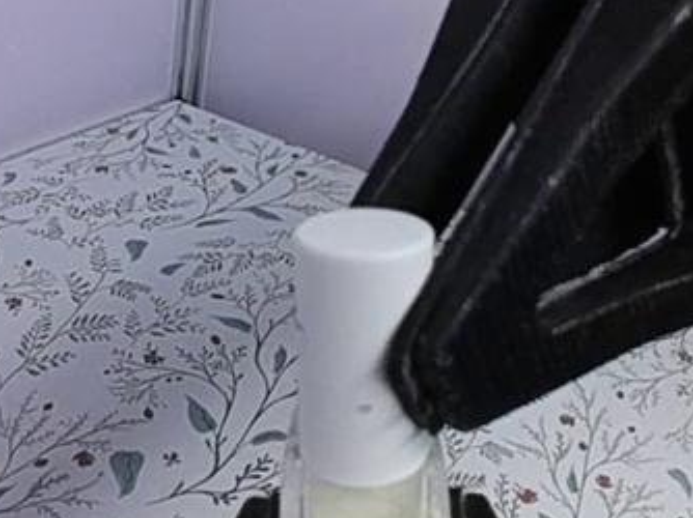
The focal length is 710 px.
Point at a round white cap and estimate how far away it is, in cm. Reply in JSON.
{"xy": [362, 260], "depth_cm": 7.1}
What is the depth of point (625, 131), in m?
0.081
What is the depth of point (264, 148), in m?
0.767
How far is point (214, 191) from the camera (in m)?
0.655
